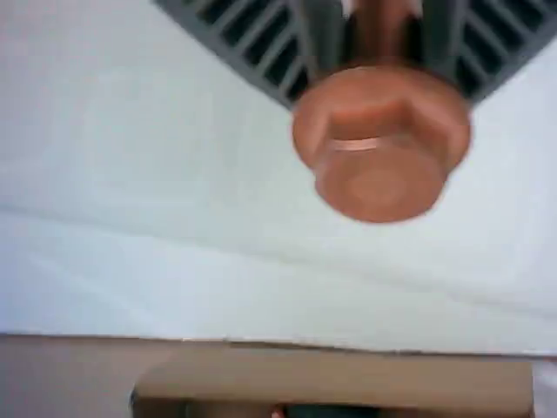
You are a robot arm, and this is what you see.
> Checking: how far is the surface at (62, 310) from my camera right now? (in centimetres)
Along the camera's viewing axis, the surface at (62, 310) is 29.2 centimetres out.
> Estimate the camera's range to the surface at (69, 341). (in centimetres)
From the viewpoint of this photo, the surface at (69, 341) is 28.7 centimetres away.
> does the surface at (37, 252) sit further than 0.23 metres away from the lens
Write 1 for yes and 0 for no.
1
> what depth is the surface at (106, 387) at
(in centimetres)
The surface at (106, 387) lies at roughly 28.2 centimetres from the camera.
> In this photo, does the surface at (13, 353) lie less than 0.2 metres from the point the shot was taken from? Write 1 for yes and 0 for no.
0
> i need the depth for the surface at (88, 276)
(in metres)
The distance from the camera to the surface at (88, 276) is 0.303 metres.
